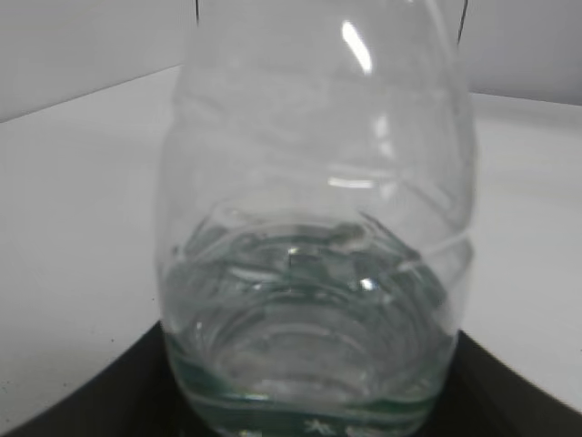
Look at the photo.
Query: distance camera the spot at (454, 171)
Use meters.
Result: It's roughly 0.354 meters from the lens.
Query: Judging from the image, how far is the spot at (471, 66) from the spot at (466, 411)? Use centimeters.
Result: 61.8 centimeters
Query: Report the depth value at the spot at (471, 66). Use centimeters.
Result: Roughly 61.2 centimeters from the viewpoint.
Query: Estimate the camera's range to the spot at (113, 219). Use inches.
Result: Somewhere near 10.7 inches.
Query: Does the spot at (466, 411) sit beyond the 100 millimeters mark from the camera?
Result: no
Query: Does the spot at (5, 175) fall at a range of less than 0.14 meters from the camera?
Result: no
